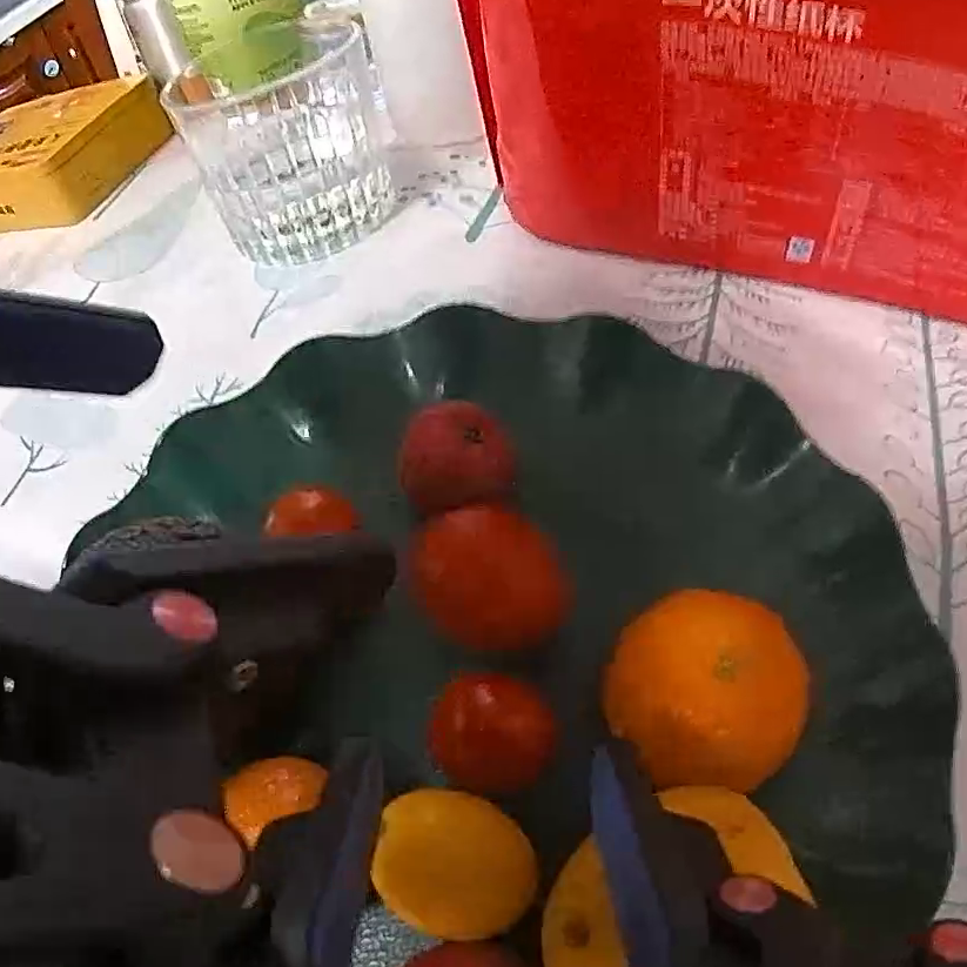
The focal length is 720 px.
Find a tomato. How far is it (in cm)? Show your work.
Location: (492, 724)
Opposite edges: (429, 724), (554, 742)
Span in pixels = √((554 - 429)² + (742 - 724)²) = 126 px
Real span ≈ 2.7 cm
Depth = focal length · real span / span in pixels = 720 · 2.7 / 126 = 15.4 cm
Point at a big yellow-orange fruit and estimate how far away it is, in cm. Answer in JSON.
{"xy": [707, 676], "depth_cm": 13.9}
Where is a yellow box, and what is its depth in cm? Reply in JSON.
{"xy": [42, 167], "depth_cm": 29.3}
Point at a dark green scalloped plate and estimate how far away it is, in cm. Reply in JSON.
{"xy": [662, 469], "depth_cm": 19.2}
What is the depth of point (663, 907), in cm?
7.8
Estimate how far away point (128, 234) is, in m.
0.311
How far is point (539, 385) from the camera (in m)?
0.204
